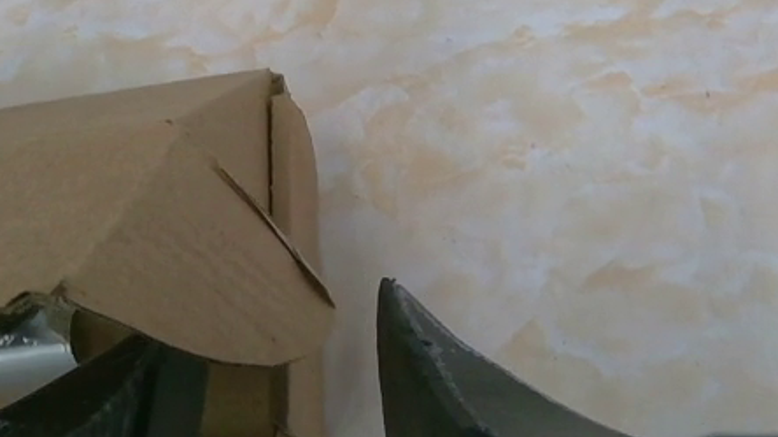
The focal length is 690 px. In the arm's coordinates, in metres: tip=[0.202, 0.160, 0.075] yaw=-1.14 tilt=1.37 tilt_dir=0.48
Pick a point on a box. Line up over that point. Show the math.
Box: at (155, 209)
Spot straight below the gripper: (294, 299)
Gap right in the image ≈ -0.004 m
Gap up in the image ≈ -0.011 m (measured parallel to the ground, though from here the point appears above the landing spot)
Image right, in the arm's axes = (cos(yaw), sin(yaw)) = (cos(-1.14), sin(-1.14)) = (0.418, -0.909)
Image up, in the arm's axes = (-sin(yaw), cos(yaw)) = (0.909, 0.418)
Move = gap right · image right + gap up · image up = -0.004 · (0.418, -0.909) + (-0.011) · (0.909, 0.418) = (-0.012, -0.001) m
Goal = tip + move = (0.202, 0.160) + (-0.012, -0.001) = (0.190, 0.159) m
Distance to move = √((-0.012)² + (-0.001)²) = 0.012 m
Already lined up (within 0.02 m)? 0.012 < 0.02, so yes
